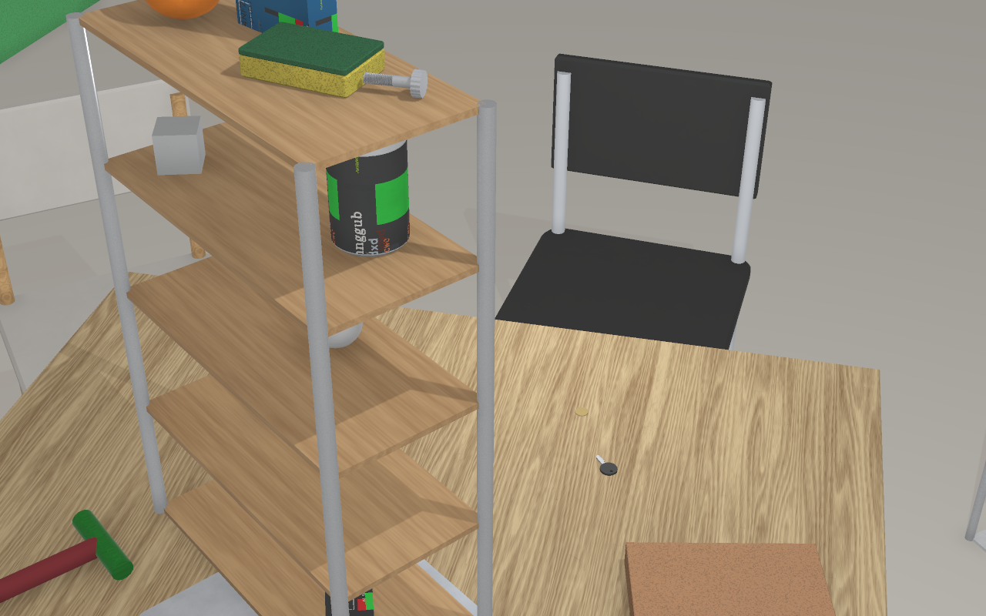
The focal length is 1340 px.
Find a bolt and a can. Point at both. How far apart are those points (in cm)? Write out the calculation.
Bolt: at (401, 82), depth ≈ 113.7 cm
Can: at (370, 202), depth ≈ 119.3 cm
Difference across the image ≈ 10.3 cm
Depth difference = 119.3 - 113.7 = 5.6 cm
Distance = sqrt(difference across the image^2 + depth difference^2) = sqrt(10.3^2 + 5.6^2) = 11.7 cm
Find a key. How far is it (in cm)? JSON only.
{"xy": [607, 467], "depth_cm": 171.6}
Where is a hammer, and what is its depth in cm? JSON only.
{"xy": [72, 558], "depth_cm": 154.8}
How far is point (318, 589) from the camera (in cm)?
152.9
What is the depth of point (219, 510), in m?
1.638
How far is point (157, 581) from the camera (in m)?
1.548
